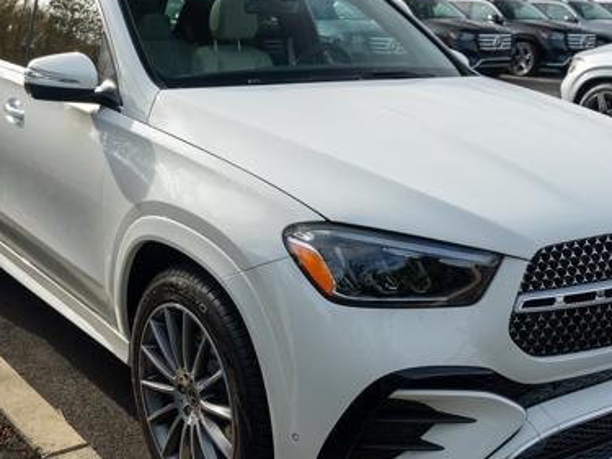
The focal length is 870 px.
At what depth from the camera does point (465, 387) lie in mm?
2201

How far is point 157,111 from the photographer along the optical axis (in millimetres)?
2968

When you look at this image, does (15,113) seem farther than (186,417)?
Yes

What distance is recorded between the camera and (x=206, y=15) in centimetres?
360

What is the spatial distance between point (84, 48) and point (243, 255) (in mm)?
1562

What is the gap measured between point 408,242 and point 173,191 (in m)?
0.81

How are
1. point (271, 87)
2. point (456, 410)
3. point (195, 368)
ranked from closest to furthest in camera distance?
1. point (456, 410)
2. point (195, 368)
3. point (271, 87)

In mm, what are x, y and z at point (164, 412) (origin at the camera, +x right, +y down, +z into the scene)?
(-471, 607, 2901)

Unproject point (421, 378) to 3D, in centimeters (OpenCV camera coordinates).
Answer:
(29, 37, 217)

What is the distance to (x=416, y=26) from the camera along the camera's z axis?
170 inches

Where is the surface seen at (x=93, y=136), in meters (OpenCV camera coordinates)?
(-0.77, -0.34, 3.17)

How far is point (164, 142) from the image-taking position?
9.32ft

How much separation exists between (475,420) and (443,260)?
1.38ft

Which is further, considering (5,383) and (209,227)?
(5,383)

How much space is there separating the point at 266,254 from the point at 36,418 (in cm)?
156

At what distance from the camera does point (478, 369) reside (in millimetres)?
2206

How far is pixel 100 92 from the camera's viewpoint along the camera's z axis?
3131 mm

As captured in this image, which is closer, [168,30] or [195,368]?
[195,368]

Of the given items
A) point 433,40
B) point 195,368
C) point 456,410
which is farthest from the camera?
point 433,40

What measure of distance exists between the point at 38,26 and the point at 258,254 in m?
2.16

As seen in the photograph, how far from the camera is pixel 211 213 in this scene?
8.25 ft

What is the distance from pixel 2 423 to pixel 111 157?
1149 millimetres

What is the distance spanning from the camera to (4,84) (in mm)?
3986
